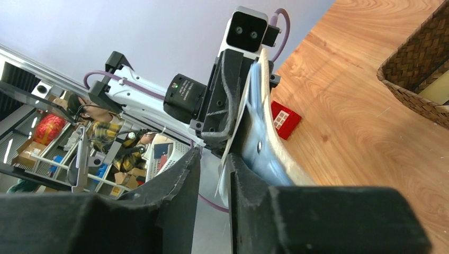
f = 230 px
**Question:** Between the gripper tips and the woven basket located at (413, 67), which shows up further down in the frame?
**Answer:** the gripper tips

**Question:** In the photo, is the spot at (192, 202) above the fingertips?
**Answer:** no

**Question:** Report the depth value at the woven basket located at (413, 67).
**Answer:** ~31.2 centimeters

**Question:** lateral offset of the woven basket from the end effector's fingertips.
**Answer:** right by 27.1 centimeters

